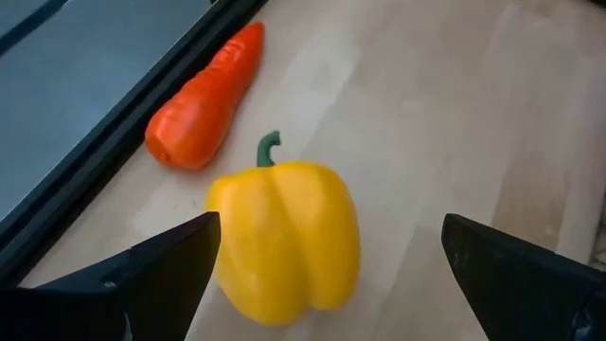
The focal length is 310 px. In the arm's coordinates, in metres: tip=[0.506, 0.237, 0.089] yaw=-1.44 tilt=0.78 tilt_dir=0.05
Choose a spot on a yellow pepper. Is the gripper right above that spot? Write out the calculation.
Yellow pepper: at (284, 237)
Where the gripper would land: (324, 242)
Error right in the picture ≈ -0.018 m
Error up in the picture ≈ 0.002 m
Picture right, in the arm's axes = (cos(yaw), sin(yaw)) = (cos(-1.44), sin(-1.44)) = (0.130, -0.991)
Picture up, in the arm's axes = (-sin(yaw), cos(yaw)) = (0.991, 0.130)
Move = error right * picture right + error up * picture up = -0.018 * (0.130, -0.991) + 0.002 * (0.991, 0.130) = (0.000, 0.018) m
Goal = tip + move = (0.506, 0.237) + (0.000, 0.018) = (0.506, 0.255) m
Length of the move = sqrt(0.000^2 + 0.018^2) = 0.018 m
Lined up (within 0.02 m)? 0.018 < 0.02, so yes
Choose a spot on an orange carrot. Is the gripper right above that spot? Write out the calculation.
Orange carrot: at (204, 104)
Where the gripper would land: (324, 242)
Error right in the picture ≈ -0.069 m
Error up in the picture ≈ 0.090 m
Picture right, in the arm's axes = (cos(yaw), sin(yaw)) = (cos(-1.44), sin(-1.44)) = (0.130, -0.991)
Picture up, in the arm's axes = (-sin(yaw), cos(yaw)) = (0.991, 0.130)
Move = error right * picture right + error up * picture up = -0.069 * (0.130, -0.991) + 0.090 * (0.991, 0.130) = (0.080, 0.080) m
Goal = tip + move = (0.506, 0.237) + (0.080, 0.080) = (0.586, 0.317) m
Length of the move = sqrt(0.080^2 + 0.080^2) = 0.113 m
Lined up (within 0.02 m)? 0.113 >= 0.02, so no
